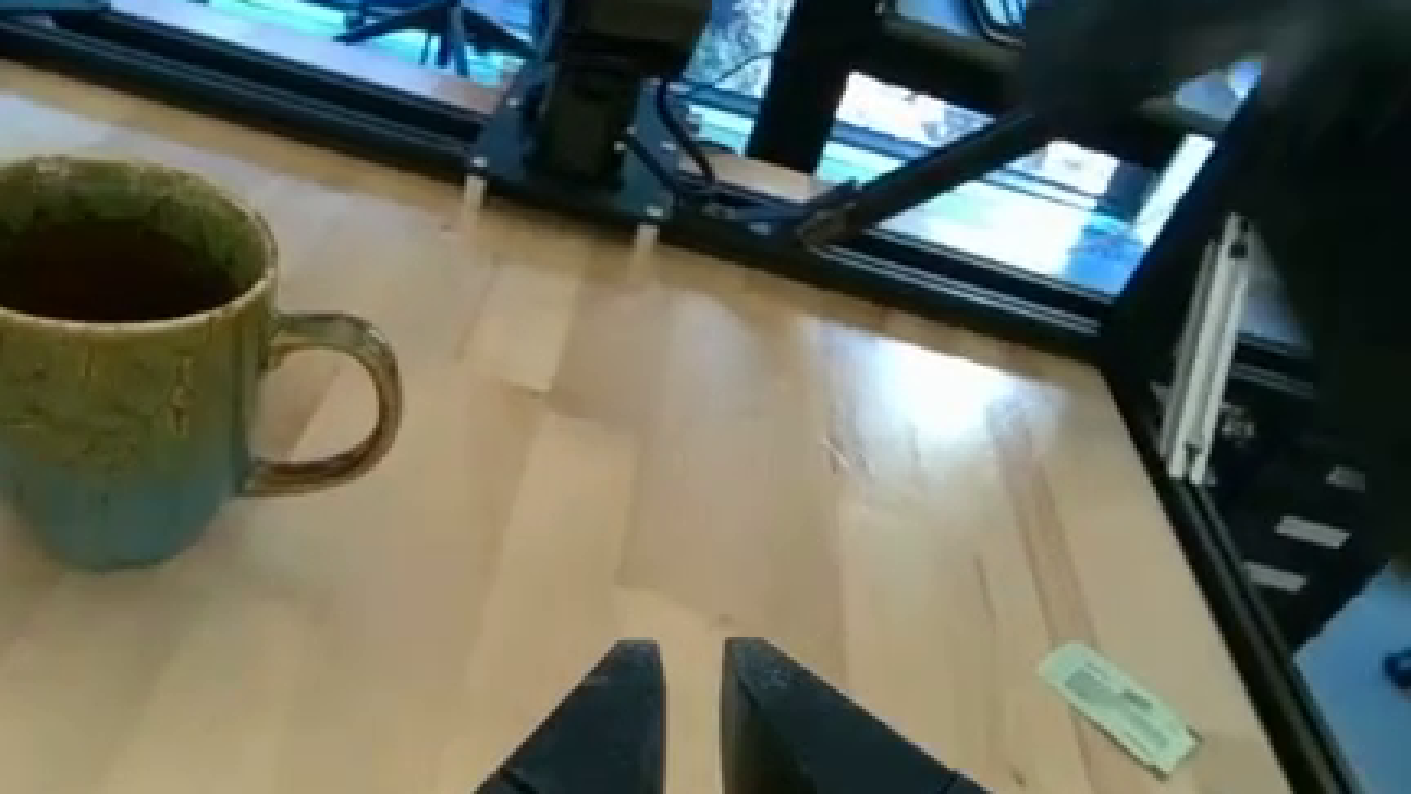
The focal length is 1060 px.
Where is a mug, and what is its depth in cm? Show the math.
Location: (93, 266)
Endpoints: (72, 157), (221, 505)
Size in the image = sqrt((221 - 72)^2 + (505 - 157)^2) = 379 px
Physical size: about 12.3 cm
Depth = focal length * physical size / size in the image = 1060 * 12.3 / 379 = 34.4 cm
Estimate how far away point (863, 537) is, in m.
0.47
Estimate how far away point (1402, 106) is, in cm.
16.2
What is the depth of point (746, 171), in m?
0.75
